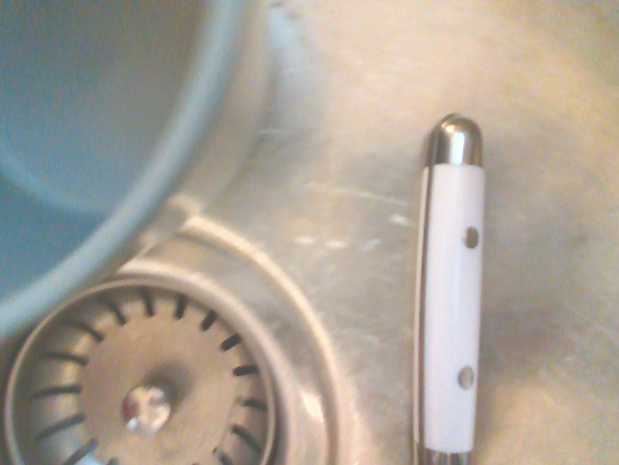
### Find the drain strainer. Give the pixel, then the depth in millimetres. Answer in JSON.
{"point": [136, 388], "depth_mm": 185}

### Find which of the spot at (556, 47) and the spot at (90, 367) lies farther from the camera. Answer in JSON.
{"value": "spot at (90, 367)"}

